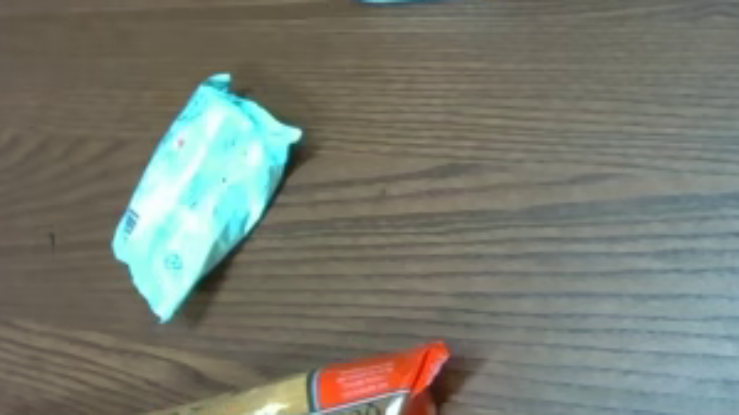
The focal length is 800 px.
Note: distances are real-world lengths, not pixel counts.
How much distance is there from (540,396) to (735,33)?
0.193m

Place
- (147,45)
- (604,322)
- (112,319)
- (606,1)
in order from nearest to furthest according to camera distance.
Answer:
1. (604,322)
2. (606,1)
3. (112,319)
4. (147,45)

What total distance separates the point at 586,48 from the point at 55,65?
1.206 feet

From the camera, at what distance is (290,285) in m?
0.439

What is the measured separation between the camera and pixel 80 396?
1.594 ft

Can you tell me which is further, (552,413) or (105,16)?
(105,16)

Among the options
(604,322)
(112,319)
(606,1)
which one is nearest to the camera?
(604,322)

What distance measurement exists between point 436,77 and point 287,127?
3.29 inches

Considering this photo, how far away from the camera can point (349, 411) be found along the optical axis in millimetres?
355

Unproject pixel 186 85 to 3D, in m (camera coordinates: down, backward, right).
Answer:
(-0.076, -0.511, -0.111)

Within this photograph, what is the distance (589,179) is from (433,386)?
0.409ft

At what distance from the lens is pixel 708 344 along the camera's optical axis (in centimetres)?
33.2

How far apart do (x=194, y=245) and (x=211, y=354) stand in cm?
6.1

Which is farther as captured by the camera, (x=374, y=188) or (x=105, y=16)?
(x=105, y=16)

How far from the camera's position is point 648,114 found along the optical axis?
0.370 meters

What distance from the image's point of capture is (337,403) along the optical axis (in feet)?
1.178

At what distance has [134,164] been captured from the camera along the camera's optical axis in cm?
51.3

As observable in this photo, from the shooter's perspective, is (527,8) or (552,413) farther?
(527,8)

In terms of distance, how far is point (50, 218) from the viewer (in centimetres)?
53.5

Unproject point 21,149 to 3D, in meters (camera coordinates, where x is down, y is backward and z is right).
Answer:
(-0.039, -0.565, -0.231)

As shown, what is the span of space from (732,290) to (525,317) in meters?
0.094

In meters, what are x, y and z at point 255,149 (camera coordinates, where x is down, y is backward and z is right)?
(-0.031, -0.439, -0.059)

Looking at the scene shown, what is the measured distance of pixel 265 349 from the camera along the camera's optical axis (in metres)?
0.435
